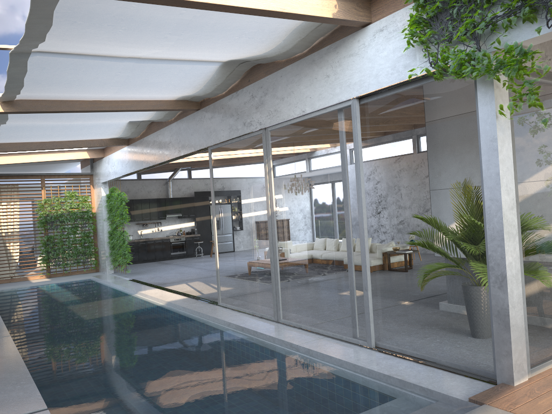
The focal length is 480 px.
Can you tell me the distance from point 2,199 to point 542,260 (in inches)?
566

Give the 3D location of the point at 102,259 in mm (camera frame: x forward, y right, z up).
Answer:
(14717, -5352, -1601)

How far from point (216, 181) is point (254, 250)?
158 cm

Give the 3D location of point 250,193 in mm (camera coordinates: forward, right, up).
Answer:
(7151, -375, 206)

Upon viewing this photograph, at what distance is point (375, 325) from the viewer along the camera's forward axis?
17.2ft

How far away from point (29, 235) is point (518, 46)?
64.9ft

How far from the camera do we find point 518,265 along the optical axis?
3.96 meters

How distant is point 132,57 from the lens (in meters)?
5.86

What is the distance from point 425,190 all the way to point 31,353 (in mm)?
5247

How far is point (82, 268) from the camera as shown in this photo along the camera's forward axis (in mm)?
14872

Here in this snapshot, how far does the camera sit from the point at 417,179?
467cm

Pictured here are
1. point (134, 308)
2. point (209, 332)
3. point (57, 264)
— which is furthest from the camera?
point (57, 264)

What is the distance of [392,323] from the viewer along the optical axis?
5041 mm

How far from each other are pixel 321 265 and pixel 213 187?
3038 mm

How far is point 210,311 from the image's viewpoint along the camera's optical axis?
7785 mm

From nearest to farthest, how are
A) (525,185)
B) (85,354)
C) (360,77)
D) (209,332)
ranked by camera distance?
(525,185), (360,77), (85,354), (209,332)

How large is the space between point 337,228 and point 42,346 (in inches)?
169

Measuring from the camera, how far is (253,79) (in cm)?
695

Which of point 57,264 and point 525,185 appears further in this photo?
point 57,264

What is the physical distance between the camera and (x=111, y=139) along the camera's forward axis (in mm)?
11721

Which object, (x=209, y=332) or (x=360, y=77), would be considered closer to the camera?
(x=360, y=77)

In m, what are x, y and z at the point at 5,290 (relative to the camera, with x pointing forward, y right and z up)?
(12.44, -7.04, -2.18)

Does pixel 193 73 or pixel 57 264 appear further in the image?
pixel 57 264
